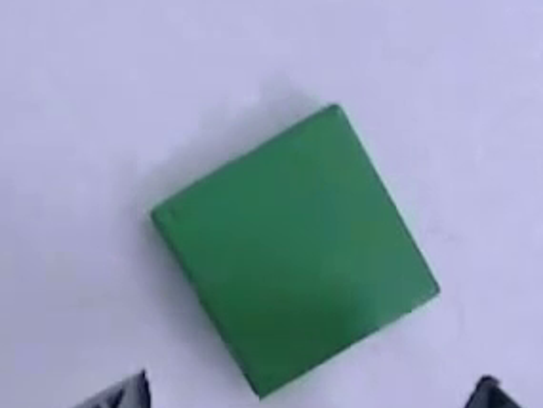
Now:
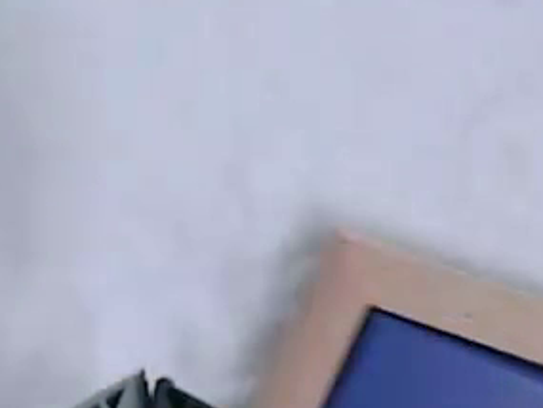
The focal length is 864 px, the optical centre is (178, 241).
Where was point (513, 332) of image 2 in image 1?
out of view
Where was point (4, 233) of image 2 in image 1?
out of view
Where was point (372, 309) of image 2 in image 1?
out of view
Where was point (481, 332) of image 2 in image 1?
out of view
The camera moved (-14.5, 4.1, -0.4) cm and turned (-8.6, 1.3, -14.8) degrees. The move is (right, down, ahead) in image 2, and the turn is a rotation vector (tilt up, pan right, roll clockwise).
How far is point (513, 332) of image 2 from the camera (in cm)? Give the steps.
In image 1: out of view, so can't triangulate
Depth ≈ 15.1 cm
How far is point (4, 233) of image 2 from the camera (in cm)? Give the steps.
In image 1: out of view, so can't triangulate
Depth ≈ 15.3 cm
